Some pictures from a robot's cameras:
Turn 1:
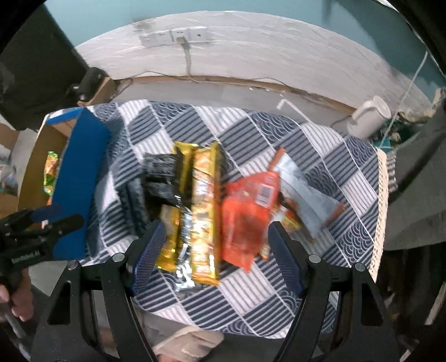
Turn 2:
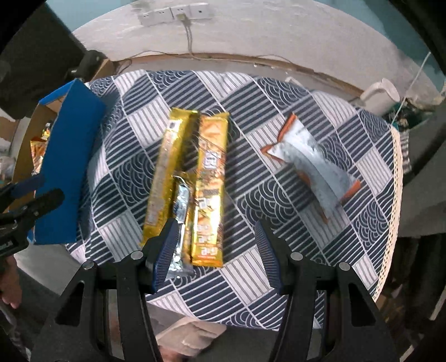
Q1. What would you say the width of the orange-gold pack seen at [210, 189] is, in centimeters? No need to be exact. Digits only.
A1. 4

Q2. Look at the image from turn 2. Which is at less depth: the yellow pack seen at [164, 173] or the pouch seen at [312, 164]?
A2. pouch

